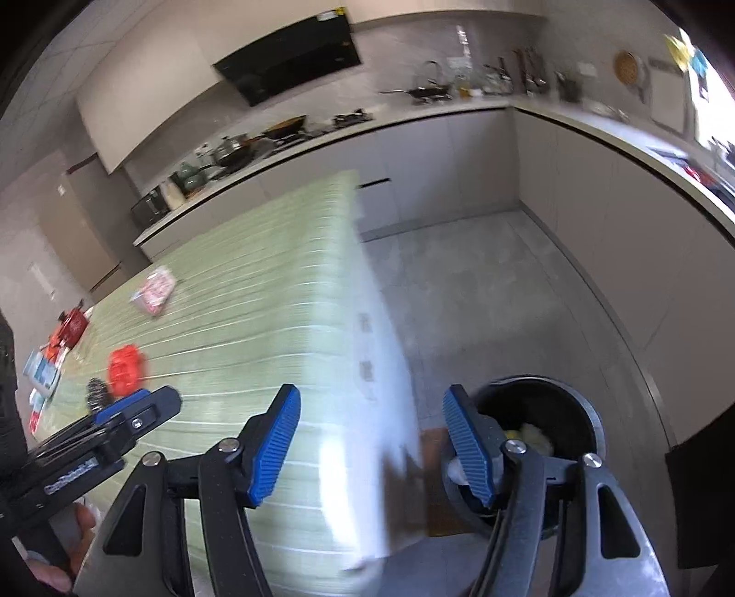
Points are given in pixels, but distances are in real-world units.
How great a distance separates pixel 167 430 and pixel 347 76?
2150mm

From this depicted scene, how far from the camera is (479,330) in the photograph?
3.907ft

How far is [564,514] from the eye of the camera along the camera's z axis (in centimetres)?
5.4

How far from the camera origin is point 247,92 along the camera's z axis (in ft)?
4.477

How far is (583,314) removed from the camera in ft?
3.413

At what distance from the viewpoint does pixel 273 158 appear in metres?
1.414

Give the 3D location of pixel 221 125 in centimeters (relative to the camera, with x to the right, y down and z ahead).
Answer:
(-115.0, -147.2, 157.9)

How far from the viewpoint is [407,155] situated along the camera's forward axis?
1.439 m

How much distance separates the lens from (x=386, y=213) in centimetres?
173.3

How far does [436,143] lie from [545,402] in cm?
153.0

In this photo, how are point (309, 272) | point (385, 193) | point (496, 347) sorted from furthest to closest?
1. point (385, 193)
2. point (496, 347)
3. point (309, 272)

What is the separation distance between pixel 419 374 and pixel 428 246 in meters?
0.873

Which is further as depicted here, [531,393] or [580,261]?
[580,261]

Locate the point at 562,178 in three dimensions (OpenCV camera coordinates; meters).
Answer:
(0.941, -0.670, 1.021)

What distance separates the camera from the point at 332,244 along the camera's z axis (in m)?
0.371

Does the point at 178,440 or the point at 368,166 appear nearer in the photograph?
the point at 178,440

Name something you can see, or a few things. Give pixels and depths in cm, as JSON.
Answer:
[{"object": "black trash bin", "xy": [542, 432], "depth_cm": 37.3}]

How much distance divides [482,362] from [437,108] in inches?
53.65
